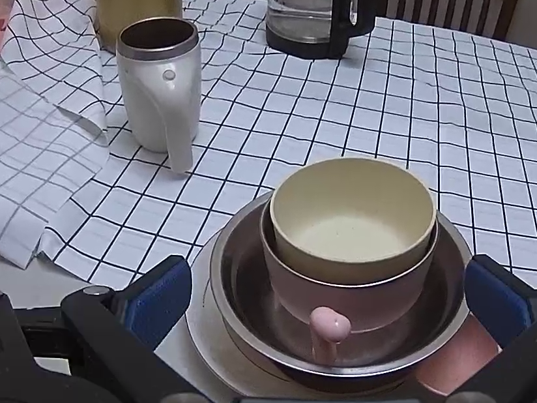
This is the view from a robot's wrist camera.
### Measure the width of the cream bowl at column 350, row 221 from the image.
11.1 cm

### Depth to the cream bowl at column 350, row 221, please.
36.4 cm

